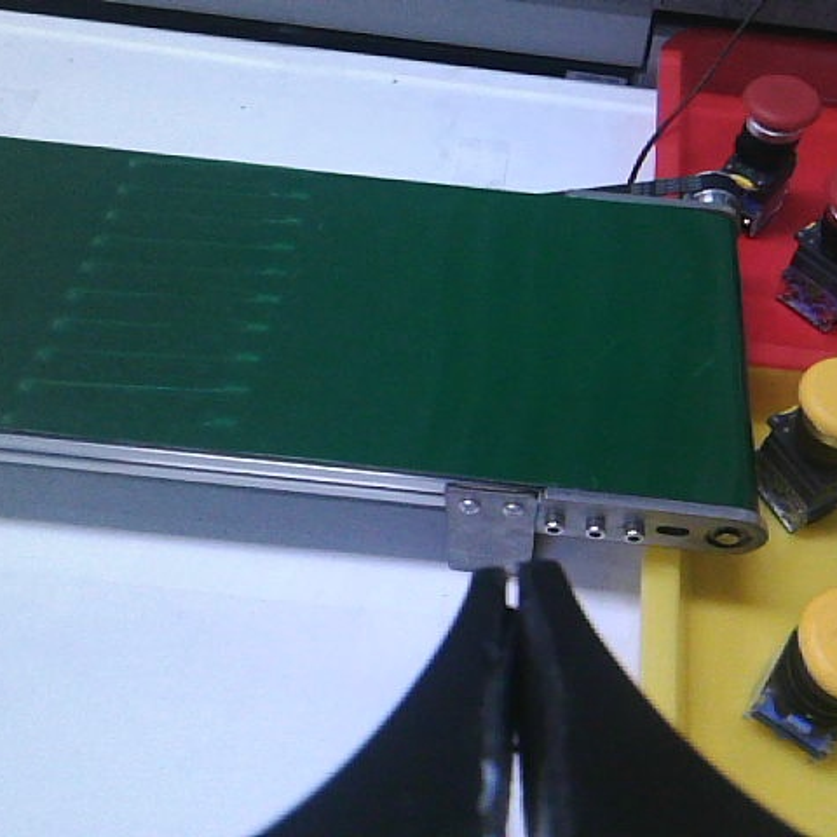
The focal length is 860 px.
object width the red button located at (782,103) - 0.036 m
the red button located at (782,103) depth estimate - 0.418 m
